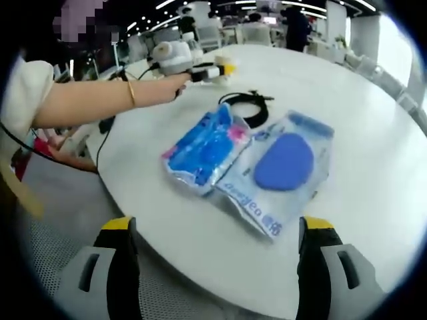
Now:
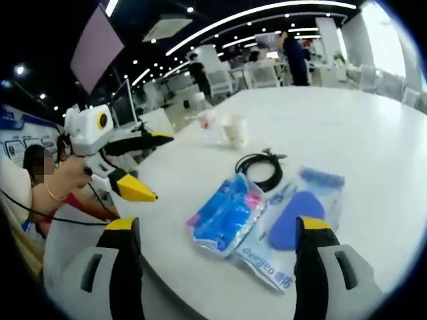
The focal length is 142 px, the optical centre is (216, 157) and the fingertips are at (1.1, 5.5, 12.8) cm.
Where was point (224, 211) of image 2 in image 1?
[205, 143]
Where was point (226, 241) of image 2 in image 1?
[205, 175]
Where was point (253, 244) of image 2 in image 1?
[236, 179]
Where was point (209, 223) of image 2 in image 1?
[187, 152]
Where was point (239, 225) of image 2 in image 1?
[220, 158]
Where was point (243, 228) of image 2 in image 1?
[226, 161]
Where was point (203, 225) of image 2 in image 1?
[180, 154]
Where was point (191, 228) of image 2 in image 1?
[166, 159]
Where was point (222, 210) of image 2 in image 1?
[202, 140]
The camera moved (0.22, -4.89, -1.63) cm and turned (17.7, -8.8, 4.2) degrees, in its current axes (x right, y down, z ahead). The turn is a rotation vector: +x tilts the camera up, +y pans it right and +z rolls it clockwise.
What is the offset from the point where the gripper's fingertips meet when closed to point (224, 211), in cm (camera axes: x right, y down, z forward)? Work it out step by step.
Match in image 1: (205, 143)
Lens distortion: too large to triangulate
Depth by eye ≈ 21.5 cm
Right of the camera ≈ 1.4 cm
Down from the camera ≈ 8.7 cm
Offset = (right, down, depth) - fingertips = (1.4, 8.7, 21.5) - (1.1, 5.5, 12.8) = (0.3, 3.2, 8.7) cm
Is that point where the fingertips would close? no
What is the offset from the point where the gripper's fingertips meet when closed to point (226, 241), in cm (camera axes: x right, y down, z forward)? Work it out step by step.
Match in image 1: (205, 175)
Lens distortion: too large to triangulate
Depth by eye ≈ 19.3 cm
Right of the camera ≈ 1.6 cm
Down from the camera ≈ 13.0 cm
Offset = (right, down, depth) - fingertips = (1.6, 13.0, 19.3) - (1.1, 5.5, 12.8) = (0.5, 7.5, 6.5) cm
Is that point where the fingertips would close? no
